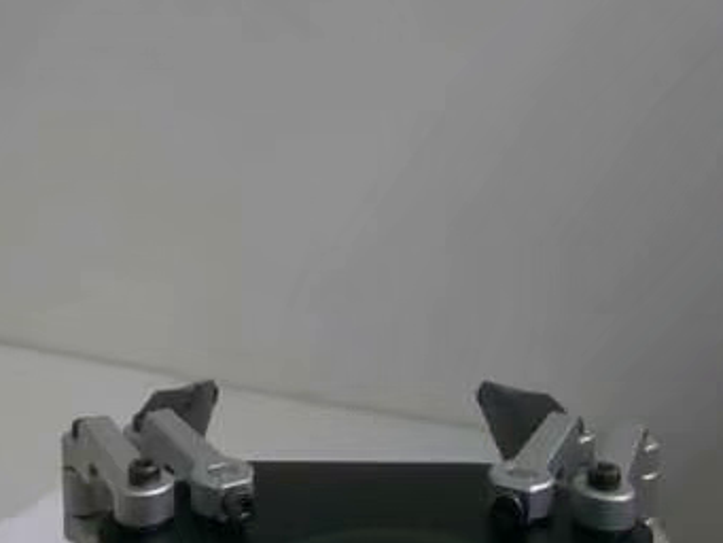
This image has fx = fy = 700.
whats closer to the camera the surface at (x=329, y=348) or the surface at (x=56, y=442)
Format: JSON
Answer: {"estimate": "surface at (x=56, y=442)"}
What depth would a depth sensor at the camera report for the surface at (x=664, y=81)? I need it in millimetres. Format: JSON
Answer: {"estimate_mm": 508}
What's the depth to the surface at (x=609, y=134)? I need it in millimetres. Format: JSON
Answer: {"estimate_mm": 519}
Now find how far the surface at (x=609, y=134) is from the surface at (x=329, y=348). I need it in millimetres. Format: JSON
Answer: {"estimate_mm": 270}
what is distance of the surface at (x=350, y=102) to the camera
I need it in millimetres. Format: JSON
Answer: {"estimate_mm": 518}
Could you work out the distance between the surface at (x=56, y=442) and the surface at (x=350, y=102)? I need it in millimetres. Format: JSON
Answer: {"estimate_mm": 315}
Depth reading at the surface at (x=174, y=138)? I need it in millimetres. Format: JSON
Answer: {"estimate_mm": 531}
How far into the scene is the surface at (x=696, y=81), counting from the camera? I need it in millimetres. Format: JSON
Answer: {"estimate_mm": 508}
